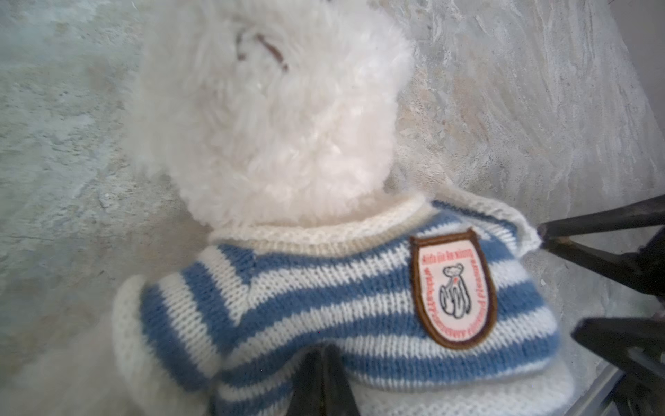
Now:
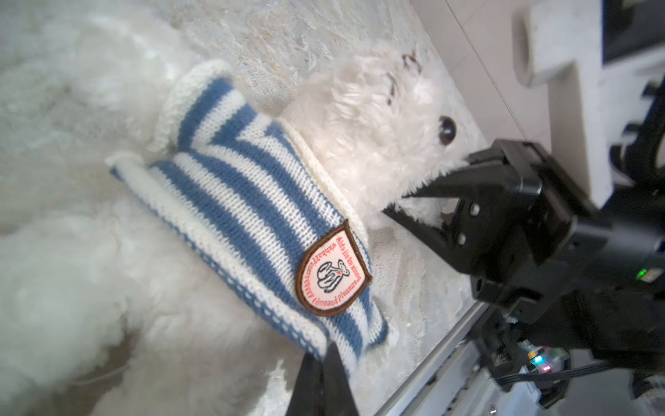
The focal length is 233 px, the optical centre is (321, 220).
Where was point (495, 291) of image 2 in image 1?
moved
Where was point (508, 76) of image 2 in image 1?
out of view
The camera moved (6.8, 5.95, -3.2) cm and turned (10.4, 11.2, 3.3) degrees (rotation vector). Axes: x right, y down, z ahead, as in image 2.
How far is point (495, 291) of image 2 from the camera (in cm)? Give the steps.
Match in image 1: it moved, so can't triangulate
Depth by eye ≈ 13.1 cm
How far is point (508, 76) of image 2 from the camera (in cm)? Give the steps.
Match in image 1: out of view, so can't triangulate
Depth by eye ≈ 51.3 cm
